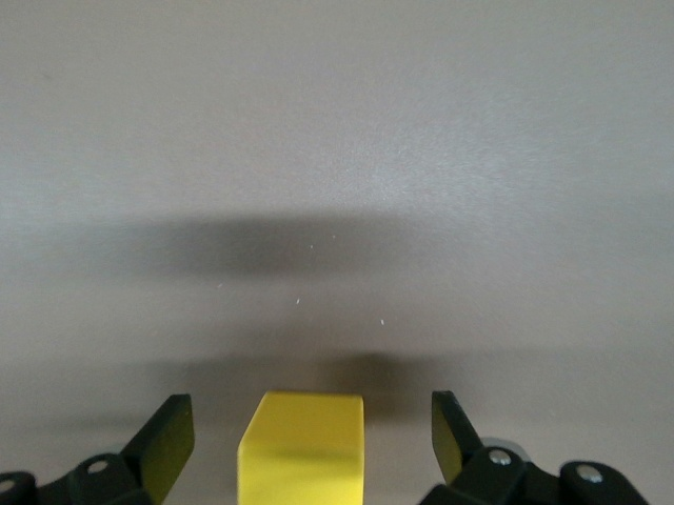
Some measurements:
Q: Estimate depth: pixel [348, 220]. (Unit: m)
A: approximately 0.192 metres
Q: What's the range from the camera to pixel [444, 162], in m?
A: approximately 0.187 metres
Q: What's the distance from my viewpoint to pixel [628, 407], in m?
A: approximately 0.192 metres
